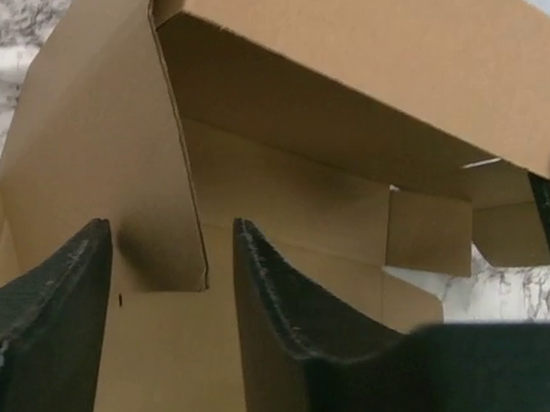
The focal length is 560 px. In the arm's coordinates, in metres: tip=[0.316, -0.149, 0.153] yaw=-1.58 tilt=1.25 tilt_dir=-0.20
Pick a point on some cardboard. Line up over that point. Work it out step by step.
Cardboard: pixel (232, 10)
Where the gripper would land: (32, 282)
Offset right in the image: about -0.006 m (as if seen from straight overhead; perspective puts the point's pixel right of the landing spot)
Offset up in the image: about 0.042 m
Image right, in the arm's axes = (cos(yaw), sin(yaw)) = (cos(-1.58), sin(-1.58)) = (-0.009, -1.000)
Image up, in the arm's axes = (-sin(yaw), cos(yaw)) = (1.000, -0.009)
Move = offset right * image right + offset up * image up = -0.006 * (-0.009, -1.000) + 0.042 * (1.000, -0.009) = (0.042, 0.006) m
New position = tip + move = (0.316, -0.149) + (0.042, 0.006) = (0.358, -0.143) m
Length of the move = sqrt(0.042^2 + 0.006^2) = 0.042 m
Lined up before the move (within 0.02 m)? 0.042 >= 0.02, so no
